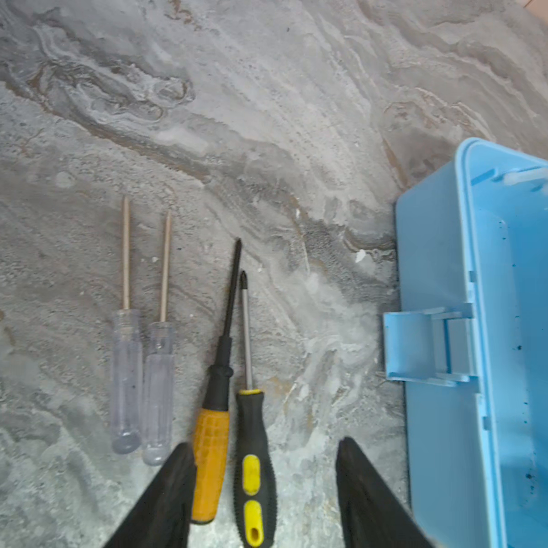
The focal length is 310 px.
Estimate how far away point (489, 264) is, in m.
0.295
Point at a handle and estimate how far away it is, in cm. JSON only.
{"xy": [254, 471], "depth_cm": 18.1}
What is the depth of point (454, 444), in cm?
19.4
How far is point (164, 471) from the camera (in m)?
0.079
